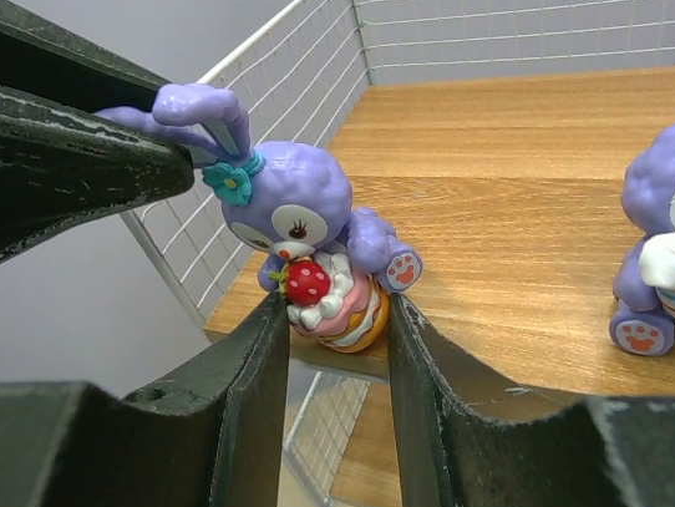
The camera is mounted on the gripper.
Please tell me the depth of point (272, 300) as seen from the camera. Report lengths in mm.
134

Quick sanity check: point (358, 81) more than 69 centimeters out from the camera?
no

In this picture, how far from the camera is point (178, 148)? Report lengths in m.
0.105

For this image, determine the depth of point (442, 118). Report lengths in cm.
24.5

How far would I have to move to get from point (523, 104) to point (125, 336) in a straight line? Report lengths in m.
0.468

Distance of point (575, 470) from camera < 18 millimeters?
no

